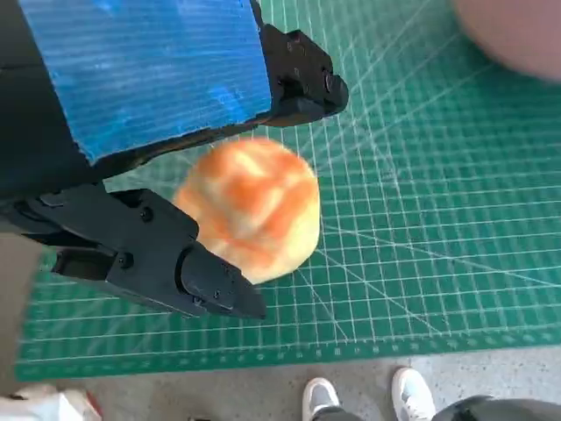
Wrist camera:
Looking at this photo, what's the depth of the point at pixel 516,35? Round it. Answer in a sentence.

I'd estimate 7 inches.

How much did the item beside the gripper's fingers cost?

Can't tell from the photo.

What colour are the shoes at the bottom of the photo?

The shoes are white.

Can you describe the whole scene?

A black gripper with blue tape on it reaches in from the left, next to a round, bun-like object on a gridded cutting mat. A blurry pinkish object sits at the upper right. Below the mat's edge, a speckled floor and a pair of shoes can be seen.

